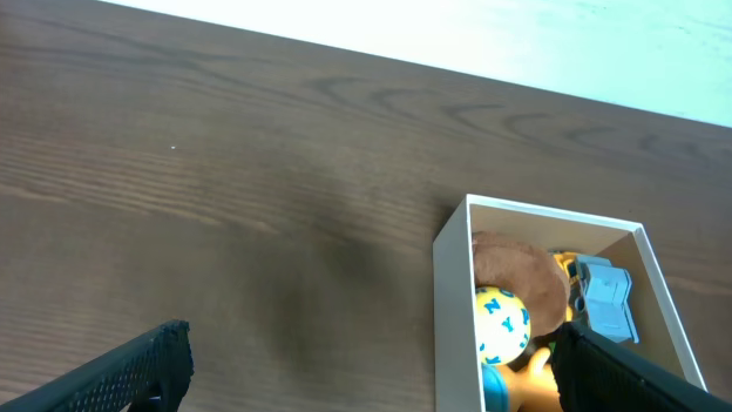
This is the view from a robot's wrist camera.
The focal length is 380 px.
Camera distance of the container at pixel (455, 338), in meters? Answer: 0.321 meters
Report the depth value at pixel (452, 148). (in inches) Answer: 20.9 inches
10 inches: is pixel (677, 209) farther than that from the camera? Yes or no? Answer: Yes
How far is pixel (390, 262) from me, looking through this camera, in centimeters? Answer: 41.6 centimeters
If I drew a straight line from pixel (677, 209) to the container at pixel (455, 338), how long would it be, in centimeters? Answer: 44.6 centimeters
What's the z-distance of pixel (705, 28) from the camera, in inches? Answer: 21.4 inches
